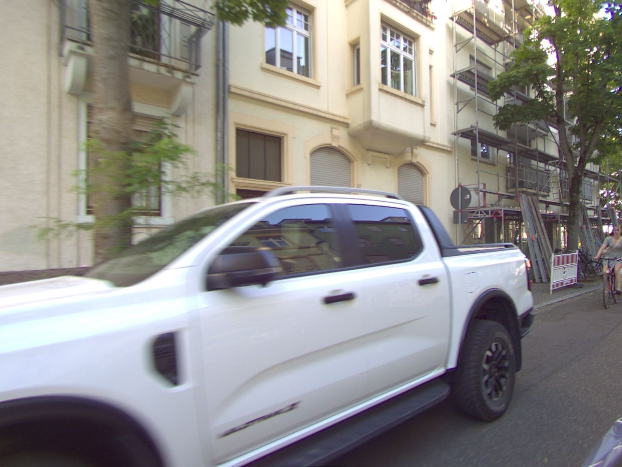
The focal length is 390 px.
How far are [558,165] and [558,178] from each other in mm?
666

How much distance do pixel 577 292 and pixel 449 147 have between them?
593 cm

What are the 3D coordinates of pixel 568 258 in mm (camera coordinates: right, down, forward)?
(7590, 701, 11208)

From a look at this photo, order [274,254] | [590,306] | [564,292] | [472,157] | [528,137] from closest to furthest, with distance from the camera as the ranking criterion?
[274,254] < [590,306] < [564,292] < [472,157] < [528,137]

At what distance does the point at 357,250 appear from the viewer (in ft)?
8.26

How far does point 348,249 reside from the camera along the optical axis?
2391mm

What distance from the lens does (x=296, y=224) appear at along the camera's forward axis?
2.27 m

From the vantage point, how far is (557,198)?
1727cm

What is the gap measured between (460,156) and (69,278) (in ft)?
46.3

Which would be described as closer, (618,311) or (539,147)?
(618,311)

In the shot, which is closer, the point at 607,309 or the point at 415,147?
the point at 607,309

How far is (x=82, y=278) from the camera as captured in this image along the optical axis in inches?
92.6

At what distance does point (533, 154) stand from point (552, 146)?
12.9ft

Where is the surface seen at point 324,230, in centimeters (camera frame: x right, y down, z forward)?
(9, -2, 259)

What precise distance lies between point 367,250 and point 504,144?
15296mm

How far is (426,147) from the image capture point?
42.0 ft

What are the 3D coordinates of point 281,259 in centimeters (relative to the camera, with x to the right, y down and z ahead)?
(-25, 21, 317)

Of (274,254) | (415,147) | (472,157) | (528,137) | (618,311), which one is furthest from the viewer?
(528,137)

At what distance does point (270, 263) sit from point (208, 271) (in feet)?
1.81

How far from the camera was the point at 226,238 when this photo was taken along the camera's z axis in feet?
6.46

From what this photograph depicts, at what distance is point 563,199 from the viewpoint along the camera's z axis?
17.9 metres

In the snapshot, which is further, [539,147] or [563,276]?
[539,147]

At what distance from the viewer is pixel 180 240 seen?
6.61 ft
